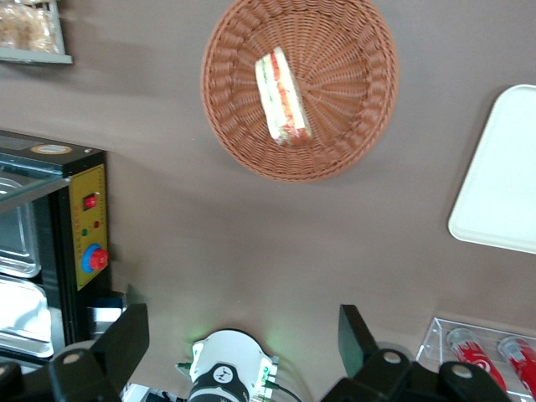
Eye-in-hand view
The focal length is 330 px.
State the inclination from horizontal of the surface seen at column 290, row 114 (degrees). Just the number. 41
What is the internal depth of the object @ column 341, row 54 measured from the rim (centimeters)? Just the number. 4
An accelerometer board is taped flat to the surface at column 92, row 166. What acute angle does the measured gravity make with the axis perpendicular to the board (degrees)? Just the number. 86
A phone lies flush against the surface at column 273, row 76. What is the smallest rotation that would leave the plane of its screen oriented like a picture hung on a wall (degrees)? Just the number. 47
